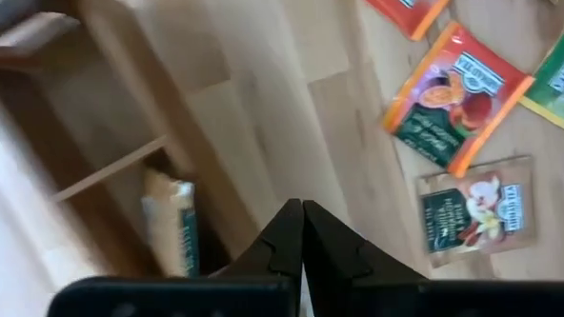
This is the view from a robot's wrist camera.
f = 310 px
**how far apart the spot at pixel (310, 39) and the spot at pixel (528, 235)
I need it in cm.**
20.5 cm.

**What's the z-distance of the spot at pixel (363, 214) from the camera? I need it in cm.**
21.6 cm.

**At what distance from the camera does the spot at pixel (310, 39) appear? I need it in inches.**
7.6 in.

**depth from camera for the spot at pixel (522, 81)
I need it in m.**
0.195 m.

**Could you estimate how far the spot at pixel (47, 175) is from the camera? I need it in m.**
0.159 m.

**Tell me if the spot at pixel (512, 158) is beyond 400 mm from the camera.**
Nope.

